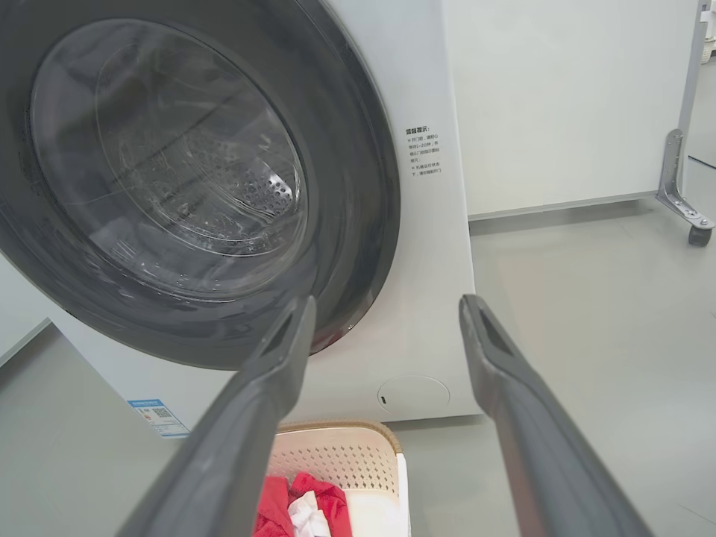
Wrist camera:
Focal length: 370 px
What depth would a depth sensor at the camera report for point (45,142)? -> 41.5 centimetres
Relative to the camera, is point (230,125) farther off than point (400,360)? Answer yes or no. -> no
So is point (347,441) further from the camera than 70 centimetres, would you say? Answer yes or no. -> no
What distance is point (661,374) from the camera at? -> 51.9 centimetres
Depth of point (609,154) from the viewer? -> 83.5 centimetres
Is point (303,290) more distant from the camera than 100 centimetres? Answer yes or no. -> no
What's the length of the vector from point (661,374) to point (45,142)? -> 86.0 centimetres
